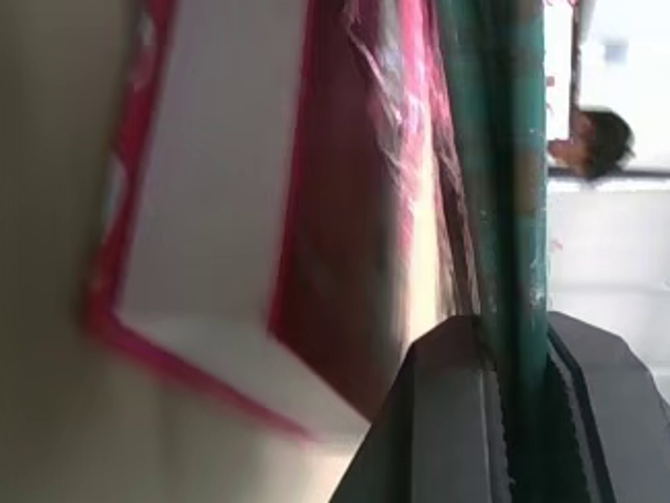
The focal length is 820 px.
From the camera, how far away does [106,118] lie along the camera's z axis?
0.111m

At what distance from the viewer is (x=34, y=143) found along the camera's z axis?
0.329ft

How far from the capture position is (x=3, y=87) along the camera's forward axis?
0.098 m

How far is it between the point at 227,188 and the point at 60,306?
0.080ft

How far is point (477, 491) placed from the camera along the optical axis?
63 millimetres

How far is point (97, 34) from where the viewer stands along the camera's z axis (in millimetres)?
111

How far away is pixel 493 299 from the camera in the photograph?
0.077 m

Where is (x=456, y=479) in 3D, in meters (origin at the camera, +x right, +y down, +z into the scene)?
(0.010, 0.018, 0.065)

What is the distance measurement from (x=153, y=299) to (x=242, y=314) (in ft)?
0.042

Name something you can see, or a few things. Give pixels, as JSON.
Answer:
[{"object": "thin teal cover", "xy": [483, 52]}]

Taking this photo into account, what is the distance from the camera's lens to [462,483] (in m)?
0.064

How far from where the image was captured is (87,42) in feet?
0.359

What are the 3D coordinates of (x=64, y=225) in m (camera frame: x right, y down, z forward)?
(-0.032, -0.003, 0.102)
